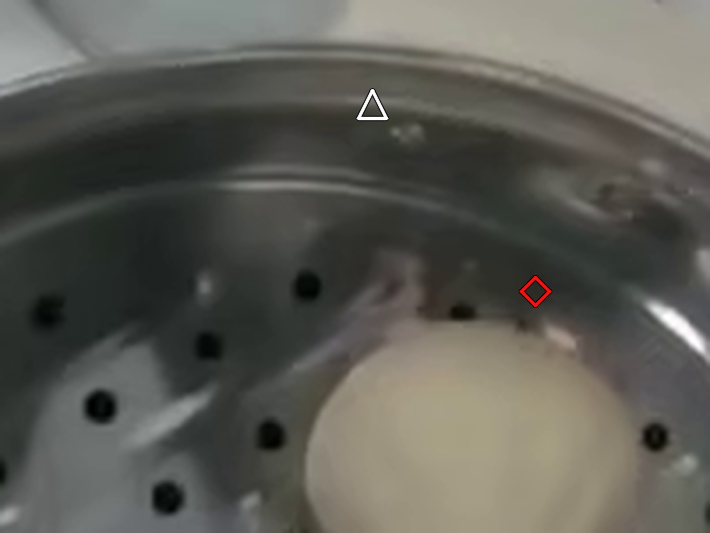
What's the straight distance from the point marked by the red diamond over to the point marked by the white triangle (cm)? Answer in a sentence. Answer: My estimate is 6.9 centimeters.
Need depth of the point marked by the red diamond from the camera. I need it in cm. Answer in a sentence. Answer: The point marked by the red diamond sits about 24.5 centimeters away.
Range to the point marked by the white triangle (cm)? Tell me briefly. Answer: Looks like 19.5 centimeters.
